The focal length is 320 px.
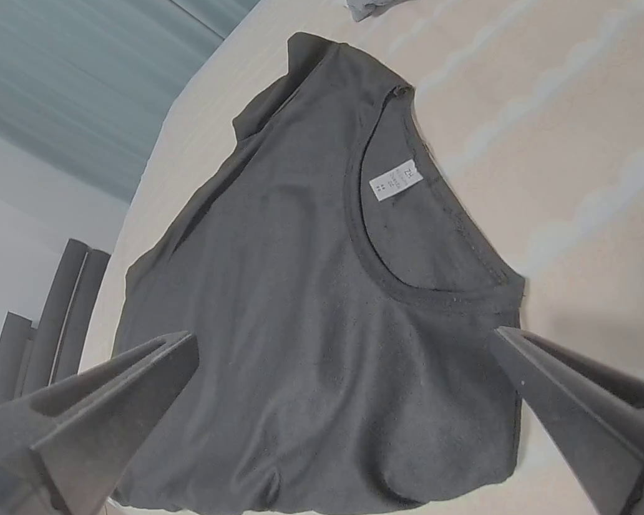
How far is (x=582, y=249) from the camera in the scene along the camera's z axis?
4.71 inches

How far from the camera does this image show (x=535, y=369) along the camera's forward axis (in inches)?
2.86

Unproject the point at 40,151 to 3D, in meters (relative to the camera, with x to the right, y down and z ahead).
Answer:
(-2.090, -0.644, 1.841)

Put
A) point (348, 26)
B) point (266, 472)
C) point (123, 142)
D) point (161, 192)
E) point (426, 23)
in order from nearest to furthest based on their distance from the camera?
point (266, 472) → point (426, 23) → point (348, 26) → point (161, 192) → point (123, 142)

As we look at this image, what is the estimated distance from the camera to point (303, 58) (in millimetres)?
326

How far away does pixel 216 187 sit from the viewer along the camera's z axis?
0.408 metres

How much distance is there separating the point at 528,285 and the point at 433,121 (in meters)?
0.127

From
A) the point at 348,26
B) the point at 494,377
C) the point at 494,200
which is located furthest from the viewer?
the point at 348,26

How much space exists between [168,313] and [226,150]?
25.4 centimetres

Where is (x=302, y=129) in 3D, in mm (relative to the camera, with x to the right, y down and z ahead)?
(-20, -127, 309)

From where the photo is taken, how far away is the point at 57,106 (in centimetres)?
155.1

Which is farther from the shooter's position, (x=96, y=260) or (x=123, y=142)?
(x=96, y=260)

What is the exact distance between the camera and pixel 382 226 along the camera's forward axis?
0.203m

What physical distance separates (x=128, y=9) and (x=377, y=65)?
1662 mm

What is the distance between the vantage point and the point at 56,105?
1.544 meters

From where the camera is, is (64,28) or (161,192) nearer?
(161,192)

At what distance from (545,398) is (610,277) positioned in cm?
8.1

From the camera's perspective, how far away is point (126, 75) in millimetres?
1448

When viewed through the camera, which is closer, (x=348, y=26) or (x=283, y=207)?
(x=283, y=207)

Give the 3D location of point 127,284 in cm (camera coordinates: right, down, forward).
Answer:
(-37.2, 6.6, 58.3)

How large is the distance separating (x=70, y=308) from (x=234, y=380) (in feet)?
7.529

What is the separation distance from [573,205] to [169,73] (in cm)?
191.3

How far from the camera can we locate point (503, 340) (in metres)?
0.088
